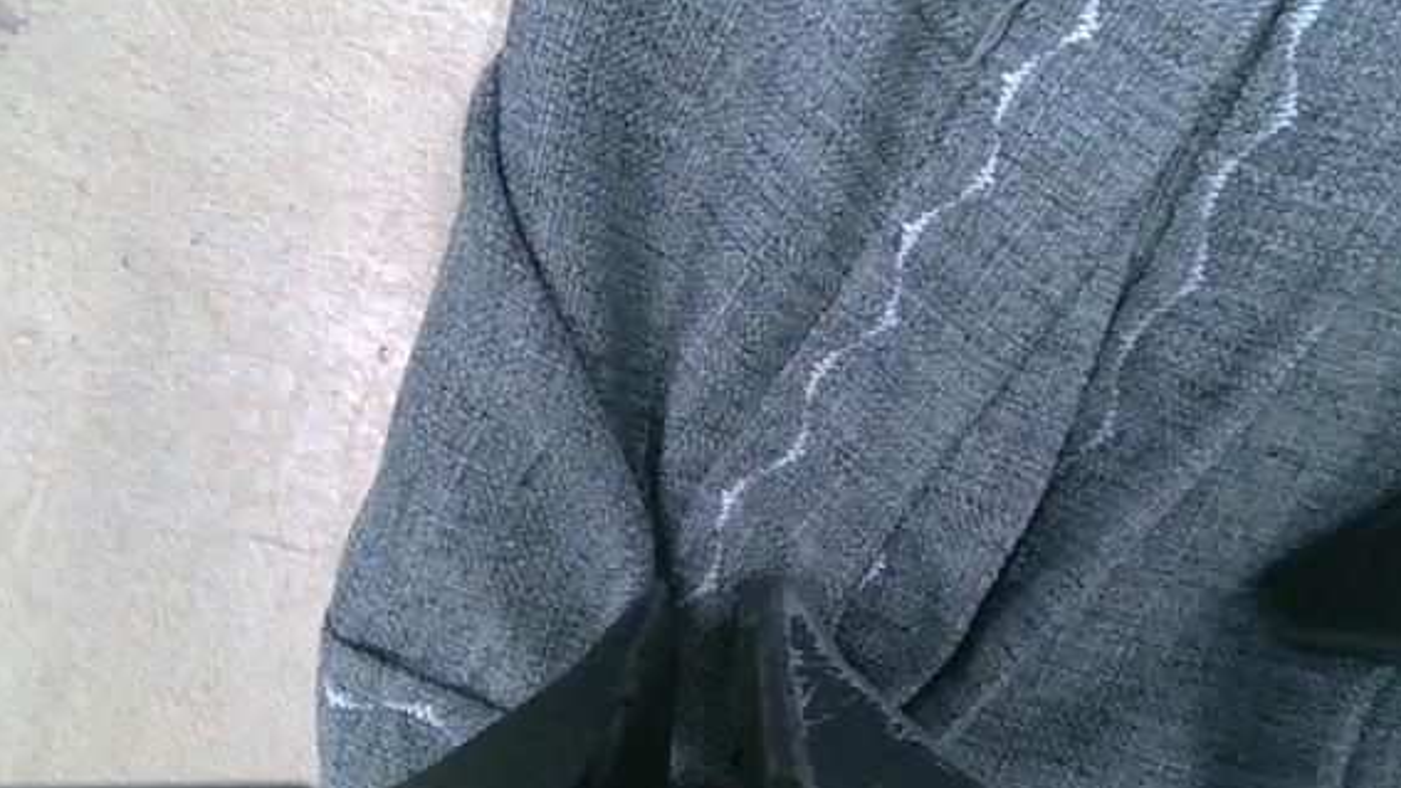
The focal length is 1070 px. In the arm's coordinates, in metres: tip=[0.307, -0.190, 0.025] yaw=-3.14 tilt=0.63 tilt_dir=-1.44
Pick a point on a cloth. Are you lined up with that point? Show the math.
Cloth: at (1081, 164)
Where the gripper would land if it went straight down: (725, 594)
Offset right in the image ≈ 0.046 m
Offset up in the image ≈ 0.060 m
Image right, in the arm's axes = (cos(yaw), sin(yaw)) = (cos(-3.14), sin(-3.14)) = (-1.000, -0.002)
Image up, in the arm's axes = (-sin(yaw), cos(yaw)) = (0.002, -1.000)
Move = offset right × image right + offset up × image up = 0.046 × (-1.000, -0.002) + 0.060 × (0.002, -1.000) = (-0.046, -0.060) m
New position = tip + move = (0.307, -0.190) + (-0.046, -0.060) = (0.261, -0.250) m
Length of the move = √((-0.046)² + (-0.060)²) = 0.076 m
Lined up (within 0.02 m)? 0.076 ≥ 0.02, so no
